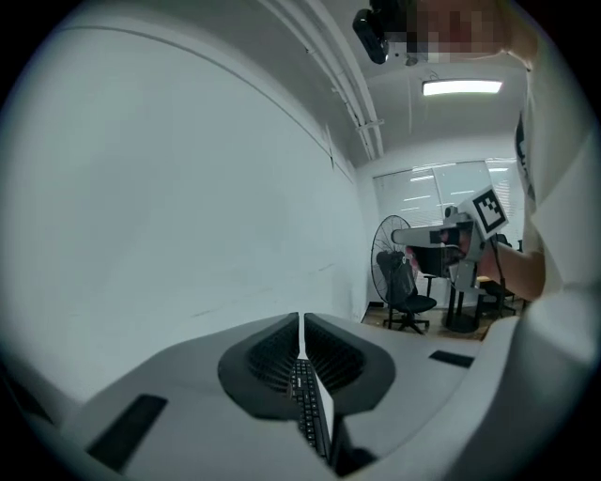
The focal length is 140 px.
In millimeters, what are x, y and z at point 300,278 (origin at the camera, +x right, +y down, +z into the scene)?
(-2, 205, 743)

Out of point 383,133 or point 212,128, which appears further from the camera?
point 383,133

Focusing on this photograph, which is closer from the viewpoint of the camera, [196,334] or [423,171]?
[196,334]

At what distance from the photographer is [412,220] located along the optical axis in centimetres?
217.4

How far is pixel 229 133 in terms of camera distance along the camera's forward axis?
452mm

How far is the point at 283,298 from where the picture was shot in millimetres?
612

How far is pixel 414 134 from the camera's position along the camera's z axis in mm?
2003

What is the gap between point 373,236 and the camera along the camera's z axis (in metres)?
2.503

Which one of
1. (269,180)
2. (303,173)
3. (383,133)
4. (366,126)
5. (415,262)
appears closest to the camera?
(415,262)

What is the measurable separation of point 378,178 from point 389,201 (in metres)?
0.531

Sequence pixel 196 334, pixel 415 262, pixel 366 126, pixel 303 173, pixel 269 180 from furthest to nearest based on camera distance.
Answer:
pixel 366 126
pixel 303 173
pixel 269 180
pixel 196 334
pixel 415 262

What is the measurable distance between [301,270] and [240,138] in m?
0.703

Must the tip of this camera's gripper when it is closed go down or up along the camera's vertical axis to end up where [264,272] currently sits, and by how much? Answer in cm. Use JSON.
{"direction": "down", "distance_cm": 7.6}

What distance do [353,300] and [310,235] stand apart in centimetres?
110.5

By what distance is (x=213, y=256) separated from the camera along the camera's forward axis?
388 millimetres

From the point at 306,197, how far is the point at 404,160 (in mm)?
2679

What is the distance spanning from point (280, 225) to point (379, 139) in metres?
2.496

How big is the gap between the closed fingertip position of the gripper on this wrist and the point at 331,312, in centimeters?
106.3

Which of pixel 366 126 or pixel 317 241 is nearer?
pixel 317 241

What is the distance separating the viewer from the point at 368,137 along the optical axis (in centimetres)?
192.4

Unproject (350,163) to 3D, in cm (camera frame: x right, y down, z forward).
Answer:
(97.7, -151.6, 251.7)

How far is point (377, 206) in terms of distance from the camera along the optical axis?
2.506 meters

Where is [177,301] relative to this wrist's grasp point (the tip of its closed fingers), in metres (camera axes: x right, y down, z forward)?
(-0.329, 0.105, 0.173)

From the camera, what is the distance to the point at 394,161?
228.9cm

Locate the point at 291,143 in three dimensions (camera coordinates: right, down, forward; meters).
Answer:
(-0.065, -0.650, 0.836)

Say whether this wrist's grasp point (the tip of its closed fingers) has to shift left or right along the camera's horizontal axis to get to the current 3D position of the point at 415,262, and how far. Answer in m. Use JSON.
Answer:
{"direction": "right", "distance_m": 0.197}

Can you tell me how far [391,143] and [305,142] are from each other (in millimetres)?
2534
